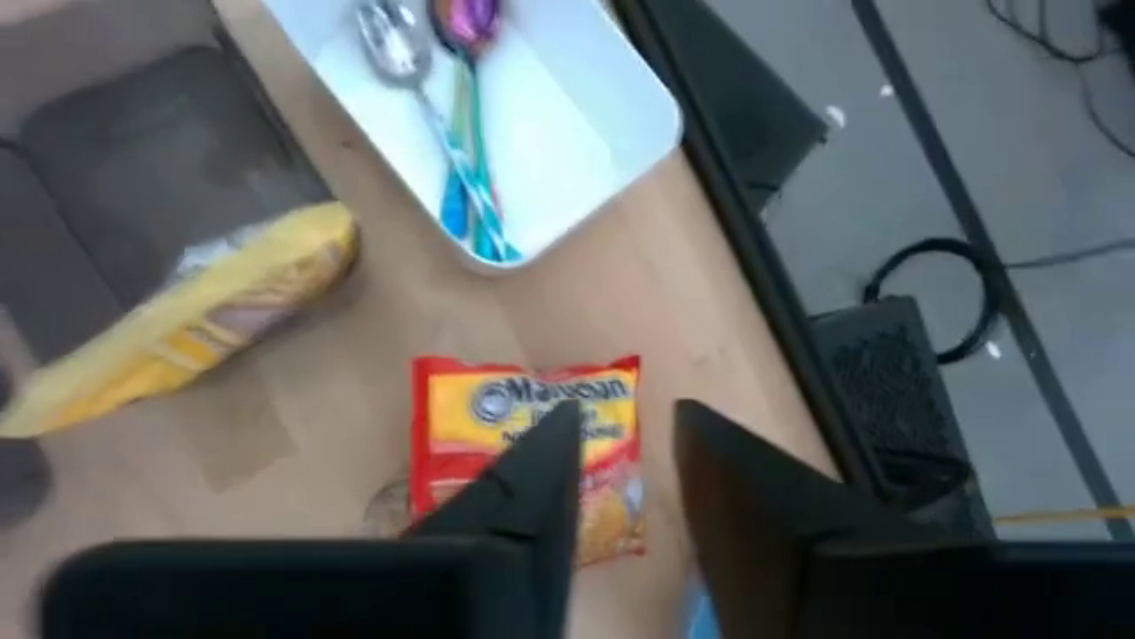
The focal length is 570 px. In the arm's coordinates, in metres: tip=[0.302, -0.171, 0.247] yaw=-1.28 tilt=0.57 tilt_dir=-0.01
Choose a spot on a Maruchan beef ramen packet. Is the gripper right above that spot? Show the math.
Maruchan beef ramen packet: pixel (479, 402)
Going straight down, the gripper lands at: (510, 426)
Offset right in the picture ~ -0.021 m
Offset up in the picture ~ 0.011 m
Picture right, in the arm's axes = (cos(yaw), sin(yaw)) = (cos(-1.28), sin(-1.28)) = (0.287, -0.958)
Picture up, in the arm's axes = (-sin(yaw), cos(yaw)) = (0.958, 0.287)
Move = offset right * picture right + offset up * picture up = -0.021 * (0.287, -0.958) + 0.011 * (0.958, 0.287) = (0.005, 0.023) m
New position = tip + move = (0.302, -0.171) + (0.005, 0.023) = (0.307, -0.148) m
Length of the move = sqrt(0.005**2 + 0.023**2) = 0.024 m
Lined up (within 0.02 m)? 0.024 >= 0.02, so no
